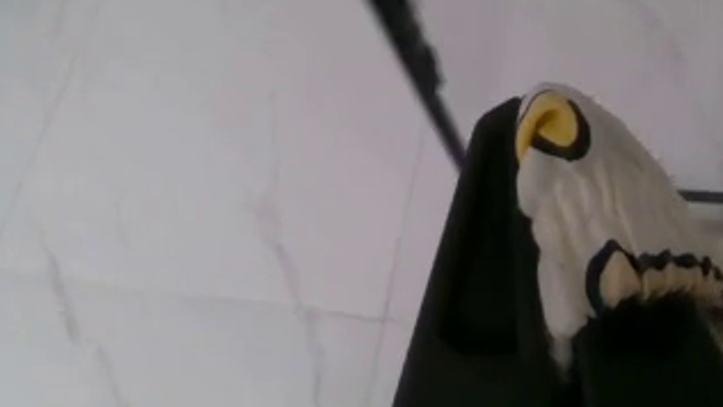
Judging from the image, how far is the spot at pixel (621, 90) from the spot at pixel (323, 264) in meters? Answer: 0.60
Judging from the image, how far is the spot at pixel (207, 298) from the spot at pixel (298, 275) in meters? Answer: 0.17
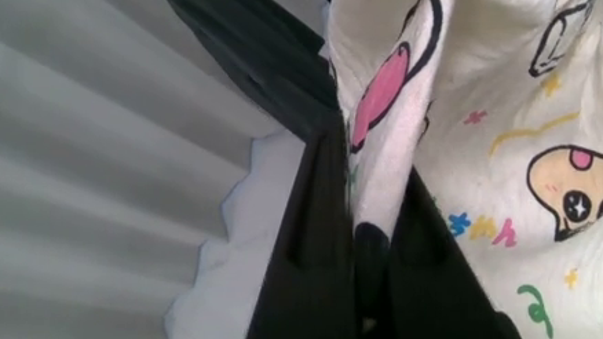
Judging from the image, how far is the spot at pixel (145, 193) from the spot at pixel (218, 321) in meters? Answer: 0.46
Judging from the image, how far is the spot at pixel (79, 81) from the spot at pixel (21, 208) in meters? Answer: 0.34
